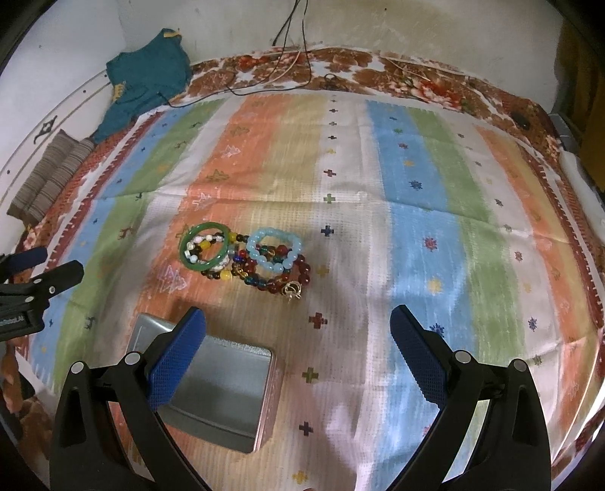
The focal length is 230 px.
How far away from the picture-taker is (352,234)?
0.931 feet

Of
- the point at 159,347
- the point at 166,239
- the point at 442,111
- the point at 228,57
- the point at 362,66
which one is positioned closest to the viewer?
the point at 159,347

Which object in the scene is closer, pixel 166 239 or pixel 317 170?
pixel 166 239

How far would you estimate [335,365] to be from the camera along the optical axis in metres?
0.201

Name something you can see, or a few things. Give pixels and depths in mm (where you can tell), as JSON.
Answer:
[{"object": "striped blanket", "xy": [416, 181], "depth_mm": 335}, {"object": "green bangle", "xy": [206, 246]}, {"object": "open metal tin", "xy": [223, 393], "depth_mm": 190}, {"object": "pale blue bead bracelet", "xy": [273, 249]}]

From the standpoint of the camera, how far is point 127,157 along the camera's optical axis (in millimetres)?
439

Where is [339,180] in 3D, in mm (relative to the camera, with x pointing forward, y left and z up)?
(336, -57, 100)

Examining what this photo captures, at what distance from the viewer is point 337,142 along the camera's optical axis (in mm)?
392

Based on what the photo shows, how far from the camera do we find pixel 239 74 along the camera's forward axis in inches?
24.78

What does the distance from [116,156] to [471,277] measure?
2.682ft

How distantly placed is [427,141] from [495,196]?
0.181m

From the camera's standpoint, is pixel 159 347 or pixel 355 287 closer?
pixel 159 347

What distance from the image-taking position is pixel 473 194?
0.322m

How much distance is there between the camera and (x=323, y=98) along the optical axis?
1.648 feet

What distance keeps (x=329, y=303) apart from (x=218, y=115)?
1.670 ft

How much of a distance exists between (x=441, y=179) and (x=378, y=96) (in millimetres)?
355

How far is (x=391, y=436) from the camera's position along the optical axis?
0.515 feet

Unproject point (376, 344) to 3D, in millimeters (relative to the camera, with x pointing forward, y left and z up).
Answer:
(212, -75, -99)
